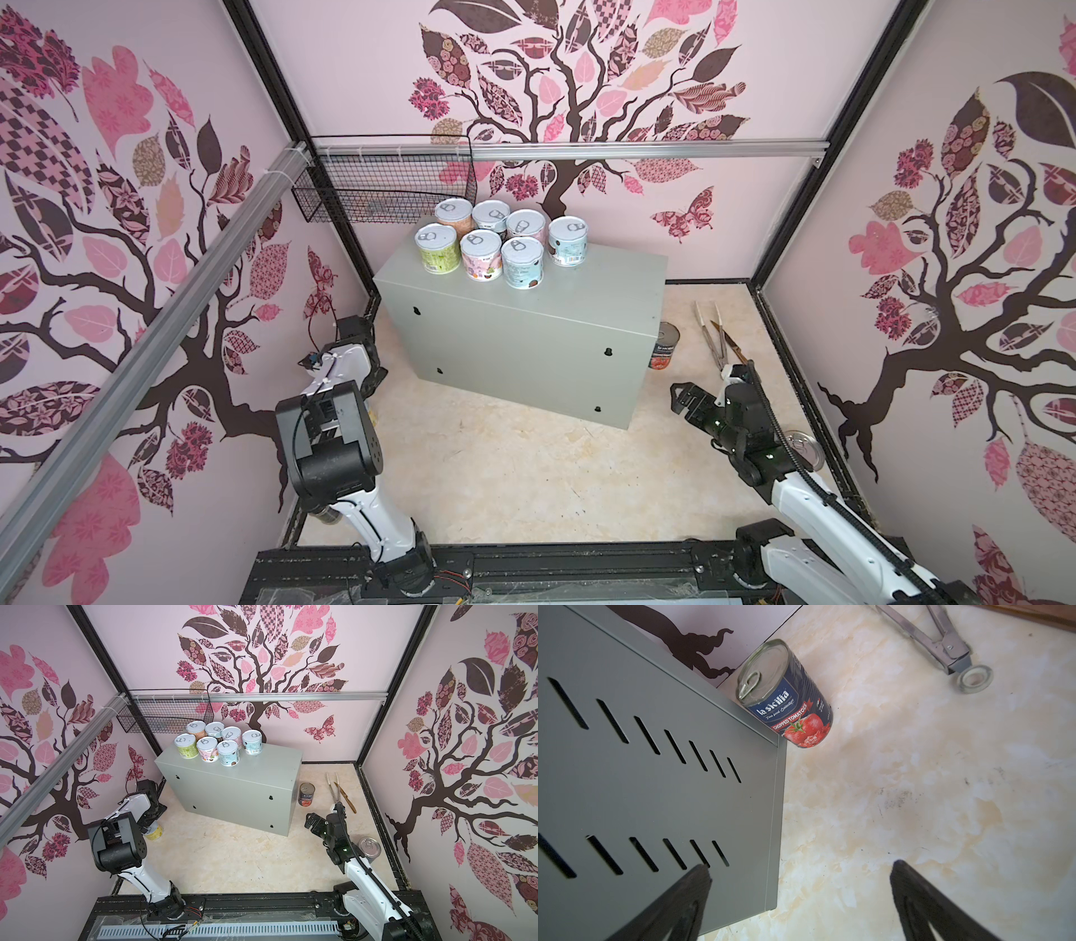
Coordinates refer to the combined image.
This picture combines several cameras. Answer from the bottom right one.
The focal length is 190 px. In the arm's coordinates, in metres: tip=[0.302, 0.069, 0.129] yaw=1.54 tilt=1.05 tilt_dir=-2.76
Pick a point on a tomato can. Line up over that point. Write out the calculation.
Tomato can: pixel (790, 701)
Where the gripper would land: (867, 867)
Offset right in the image ≈ -0.028 m
Offset up in the image ≈ 0.142 m
Image right, in the arm's axes = (cos(yaw), sin(yaw)) = (cos(1.54), sin(1.54)) = (0.031, 1.000)
Image up, in the arm's axes = (-sin(yaw), cos(yaw)) = (-1.000, 0.031)
Move = offset right * image right + offset up * image up = -0.028 * (0.031, 1.000) + 0.142 * (-1.000, 0.031) = (-0.143, -0.024) m
Target = tip + move = (0.302, 0.069) + (-0.143, -0.024) = (0.159, 0.045) m
Length of the move = sqrt((-0.143)^2 + (-0.024)^2) = 0.145 m
Lined up already (within 0.02 m)? 0.145 >= 0.02, so no
